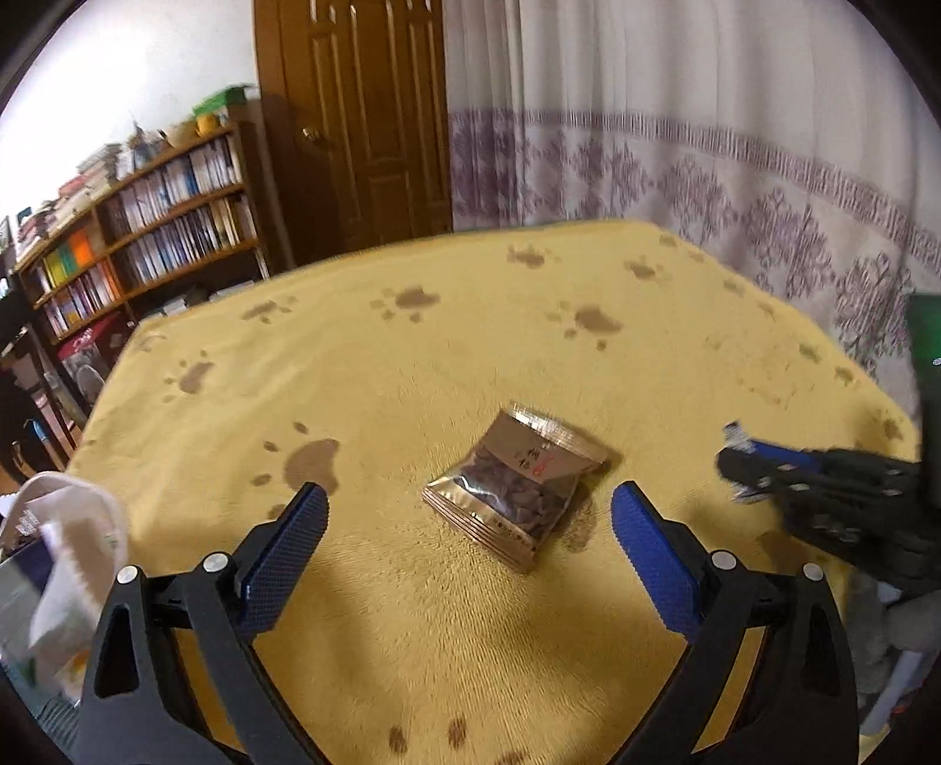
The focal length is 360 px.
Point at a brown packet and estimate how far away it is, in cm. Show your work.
Pixel: (518, 483)
Opposite edges: (472, 446), (565, 513)
Size in pixels = √((565 - 472)² + (513 - 446)²) = 115 px
Physical size ≈ 5.7 cm
Distance = focal length · physical size / size in pixels = 360 · 5.7 / 115 = 17.8 cm
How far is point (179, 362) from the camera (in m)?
0.27
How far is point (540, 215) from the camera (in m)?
1.04
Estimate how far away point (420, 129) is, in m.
1.31
